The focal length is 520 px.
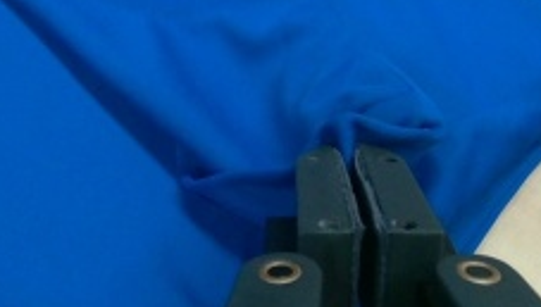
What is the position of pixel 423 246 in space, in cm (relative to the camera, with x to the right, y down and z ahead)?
(2.2, 1.3, 7.4)

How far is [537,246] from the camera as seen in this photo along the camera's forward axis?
0.136 meters

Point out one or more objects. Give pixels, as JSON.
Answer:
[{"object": "shirt", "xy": [377, 117]}]

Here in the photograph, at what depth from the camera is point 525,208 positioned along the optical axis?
0.453ft

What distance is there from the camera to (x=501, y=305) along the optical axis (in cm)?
6.1

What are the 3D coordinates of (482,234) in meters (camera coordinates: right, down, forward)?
(0.054, 0.021, 0.128)

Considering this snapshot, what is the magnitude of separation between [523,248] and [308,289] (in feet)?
0.307

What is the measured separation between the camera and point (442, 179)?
13.4 centimetres

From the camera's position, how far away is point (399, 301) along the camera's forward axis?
7.5cm

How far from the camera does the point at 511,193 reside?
0.453 ft

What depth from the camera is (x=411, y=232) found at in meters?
0.074

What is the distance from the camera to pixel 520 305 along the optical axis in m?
0.061
